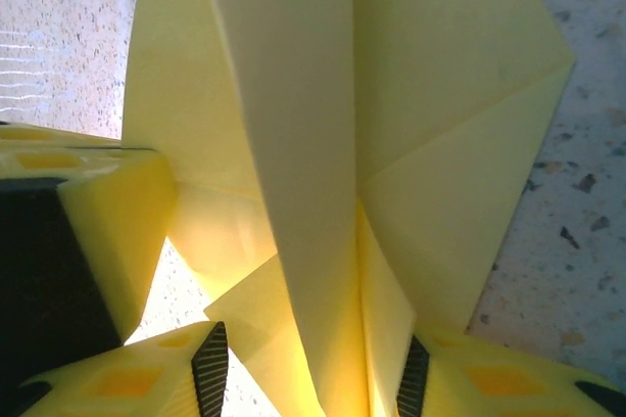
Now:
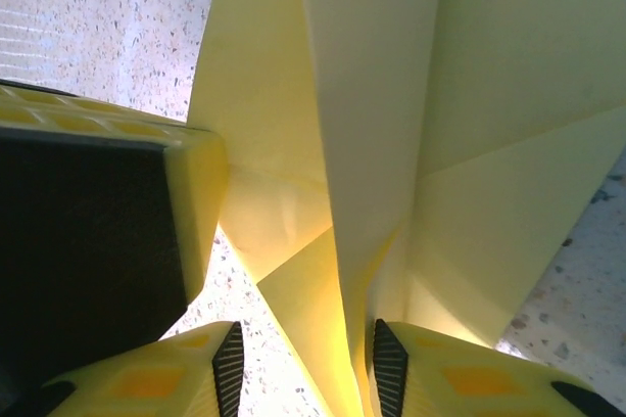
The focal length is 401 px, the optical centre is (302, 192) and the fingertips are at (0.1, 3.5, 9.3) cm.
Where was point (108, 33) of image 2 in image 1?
[73, 46]
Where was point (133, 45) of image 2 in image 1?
[94, 56]
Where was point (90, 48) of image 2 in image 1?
[60, 63]
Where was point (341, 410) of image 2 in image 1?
out of view
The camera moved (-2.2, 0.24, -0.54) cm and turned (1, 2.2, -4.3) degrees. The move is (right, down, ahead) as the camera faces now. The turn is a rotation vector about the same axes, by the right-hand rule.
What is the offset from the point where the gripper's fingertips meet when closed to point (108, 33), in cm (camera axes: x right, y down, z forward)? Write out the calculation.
In image 1: (73, 46)
Lens distortion: small
Without the rotation = (73, 46) rotated by (-1, -2.2, 4.3) degrees = (65, 33)
Disparity in x = 65 - 108 = -43 px
Pixels from centre = 65 - 302 = -237 px
Depth = (focal length × move right - pixels from centre × move ahead) / disparity = (401 × (-2.2) - (-237) × (-0.54)) / (-43) = (-882.2 - 127.98) / (-43) = -1010.18 / (-43) = 23.5 cm
Right of the camera ≈ -11.5 cm
Down from the camera ≈ -9.4 cm
From the fingertips = (right, down, depth) - fingertips = (-11.5, -9.4, 23.5) - (0.1, 3.5, 9.3) = (-11.6, -12.9, 14.2) cm
Between the fingers? no
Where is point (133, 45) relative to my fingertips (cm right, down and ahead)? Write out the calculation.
In image 1: (94, 56)
Lens distortion: small
Without the rotation = (94, 56) rotated by (-1, -2.2, 4.3) degrees = (86, 45)
Disparity in x = 86 - 133 = -47 px
Pixels from centre = 86 - 302 = -216 px
Depth = (focal length × move right - pixels from centre × move ahead) / disparity = (401 × (-2.2) - (-216) × (-0.54)) / (-47) = (-882.2 - 116.64) / (-47) = -998.84 / (-47) = 21.3 cm
Right of the camera ≈ -9.1 cm
Down from the camera ≈ -7.9 cm
From the fingertips = (right, down, depth) - fingertips = (-9.1, -7.9, 21.3) - (0.1, 3.5, 9.3) = (-9.2, -11.4, 12.0) cm
Between the fingers? no
